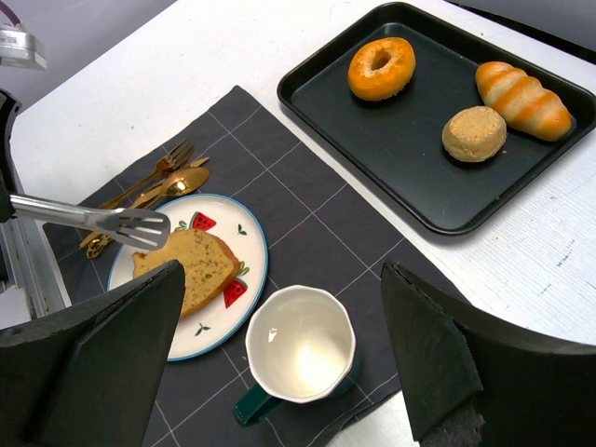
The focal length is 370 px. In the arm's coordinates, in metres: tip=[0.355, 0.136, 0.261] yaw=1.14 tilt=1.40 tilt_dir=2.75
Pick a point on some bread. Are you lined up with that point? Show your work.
Bread: pixel (196, 265)
Going straight down, the gripper lands at: (337, 346)
Offset right in the picture ≈ -0.163 m
Offset up in the picture ≈ 0.105 m
Picture right, in the arm's axes = (cos(yaw), sin(yaw)) = (cos(1.14), sin(1.14)) = (0.418, 0.909)
Picture up, in the arm's axes = (-sin(yaw), cos(yaw)) = (-0.909, 0.418)
Move = offset right × picture right + offset up × picture up = -0.163 × (0.418, 0.909) + 0.105 × (-0.909, 0.418) = (-0.164, -0.104) m
Target = tip + move = (0.355, 0.136) + (-0.164, -0.104) = (0.191, 0.032) m
Distance to move = √((-0.164)² + (-0.104)²) = 0.194 m
Lined up (within 0.02 m)? 0.194 ≥ 0.02, so no
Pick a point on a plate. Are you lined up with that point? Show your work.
Plate: pixel (233, 223)
Going straight down, the gripper lands at: (337, 346)
Offset right in the picture ≈ -0.133 m
Offset up in the picture ≈ 0.167 m
Picture right, in the arm's axes = (cos(yaw), sin(yaw)) = (cos(1.14), sin(1.14)) = (0.418, 0.909)
Picture up, in the arm's axes = (-sin(yaw), cos(yaw)) = (-0.909, 0.418)
Move = offset right × picture right + offset up × picture up = -0.133 × (0.418, 0.909) + 0.167 × (-0.909, 0.418) = (-0.207, -0.051) m
Target = tip + move = (0.355, 0.136) + (-0.207, -0.051) = (0.148, 0.085) m
Distance to move = √((-0.207)² + (-0.051)²) = 0.213 m
Lined up (within 0.02 m)? 0.213 ≥ 0.02, so no
